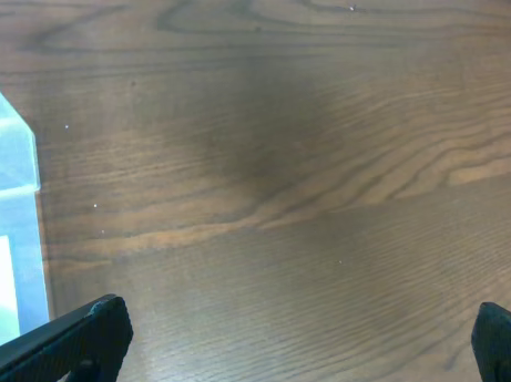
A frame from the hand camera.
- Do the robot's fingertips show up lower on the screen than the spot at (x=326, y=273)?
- Yes.
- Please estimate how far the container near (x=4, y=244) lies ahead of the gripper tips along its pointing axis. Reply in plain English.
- Counting only the direction the gripper points, the container near (x=4, y=244) is ahead of the jaw tips by 0.194 m.
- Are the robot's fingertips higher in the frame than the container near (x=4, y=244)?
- No.
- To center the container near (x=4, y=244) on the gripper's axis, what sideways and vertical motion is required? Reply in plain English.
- The alignment correction needed for the container near (x=4, y=244) in the tool frame is 0.258 m left and 0.096 m down.
